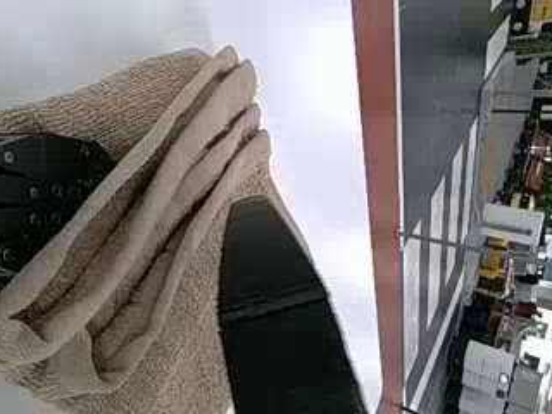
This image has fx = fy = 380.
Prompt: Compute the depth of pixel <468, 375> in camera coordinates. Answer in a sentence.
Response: Along the camera's viewing axis, pixel <468, 375> is 7.60 meters out.

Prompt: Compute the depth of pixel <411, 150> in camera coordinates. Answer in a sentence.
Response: Along the camera's viewing axis, pixel <411, 150> is 3.18 meters out.

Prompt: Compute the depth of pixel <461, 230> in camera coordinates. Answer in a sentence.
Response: Along the camera's viewing axis, pixel <461, 230> is 5.60 meters out.

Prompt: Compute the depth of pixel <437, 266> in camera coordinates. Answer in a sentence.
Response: Along the camera's viewing axis, pixel <437, 266> is 4.74 meters out.

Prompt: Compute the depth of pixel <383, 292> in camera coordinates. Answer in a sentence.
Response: Along the camera's viewing axis, pixel <383, 292> is 3.21 meters out.

